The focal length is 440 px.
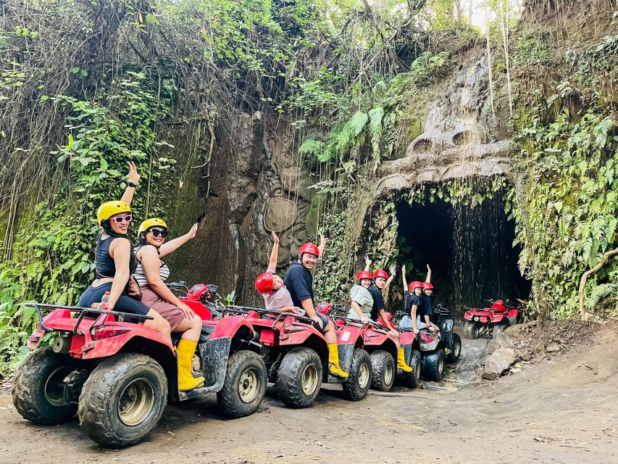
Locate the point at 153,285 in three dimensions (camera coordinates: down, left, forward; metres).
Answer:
(0.51, 1.50, 4.28)

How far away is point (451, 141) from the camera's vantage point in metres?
11.1

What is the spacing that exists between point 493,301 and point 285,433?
11.5 metres

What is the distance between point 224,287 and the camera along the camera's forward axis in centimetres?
1290

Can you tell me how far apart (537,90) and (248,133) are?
7891mm

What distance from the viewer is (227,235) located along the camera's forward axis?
13.2 meters

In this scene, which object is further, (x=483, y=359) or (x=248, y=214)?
(x=248, y=214)

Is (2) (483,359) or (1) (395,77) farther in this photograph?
(1) (395,77)

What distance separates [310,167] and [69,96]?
678 cm

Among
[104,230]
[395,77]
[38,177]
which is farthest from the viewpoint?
[395,77]

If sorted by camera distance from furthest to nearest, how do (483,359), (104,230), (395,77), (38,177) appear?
(395,77)
(483,359)
(38,177)
(104,230)

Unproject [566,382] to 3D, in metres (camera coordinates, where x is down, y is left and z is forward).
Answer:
(2.37, -4.06, 6.98)

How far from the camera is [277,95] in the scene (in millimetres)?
14094

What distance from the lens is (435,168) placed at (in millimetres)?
11117

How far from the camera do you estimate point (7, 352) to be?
7.27 m

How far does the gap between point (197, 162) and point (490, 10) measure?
905cm

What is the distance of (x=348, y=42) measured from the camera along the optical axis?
14.1 meters

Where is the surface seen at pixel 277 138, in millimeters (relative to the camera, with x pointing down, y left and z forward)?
(-2945, 1008, 14000)

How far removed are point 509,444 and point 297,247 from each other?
32.1ft

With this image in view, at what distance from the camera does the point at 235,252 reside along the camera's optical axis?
13.1 meters

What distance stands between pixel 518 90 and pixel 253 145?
24.4 ft

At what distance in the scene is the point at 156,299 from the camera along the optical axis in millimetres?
4387

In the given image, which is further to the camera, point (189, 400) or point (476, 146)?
point (476, 146)
